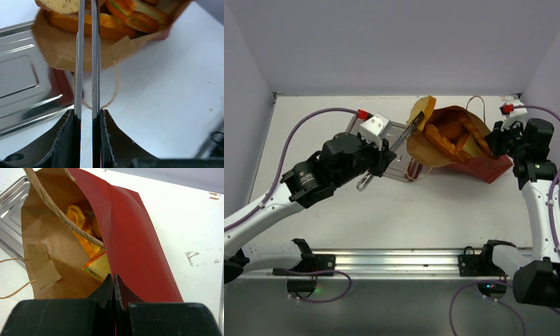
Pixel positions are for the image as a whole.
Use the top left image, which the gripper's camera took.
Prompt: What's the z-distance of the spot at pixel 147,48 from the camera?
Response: 0.570 meters.

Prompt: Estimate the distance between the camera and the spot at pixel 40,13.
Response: 0.417 meters.

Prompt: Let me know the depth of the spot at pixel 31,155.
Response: 0.073 meters.

